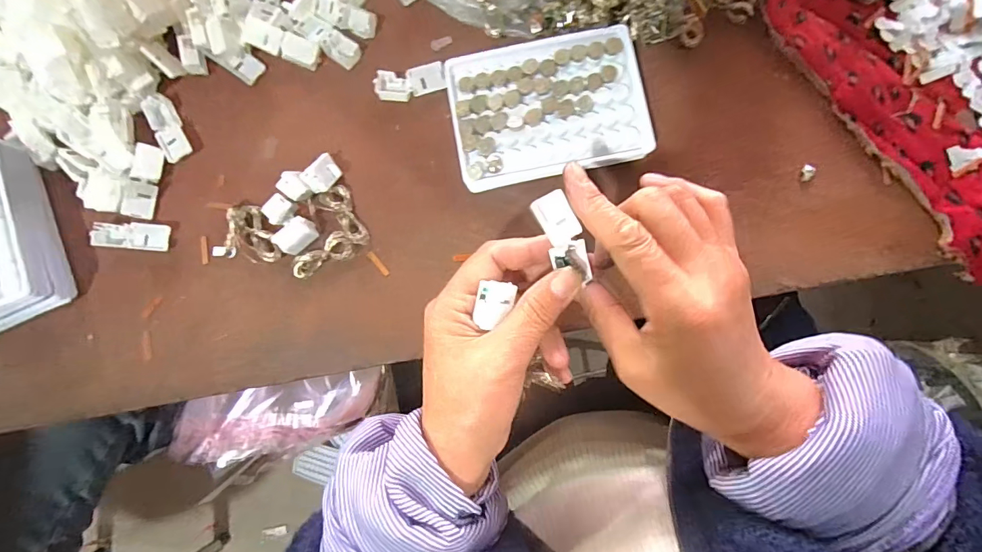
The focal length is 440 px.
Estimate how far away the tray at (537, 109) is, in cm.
30.7
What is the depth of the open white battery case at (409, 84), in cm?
33.9
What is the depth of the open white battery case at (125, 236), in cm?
33.3
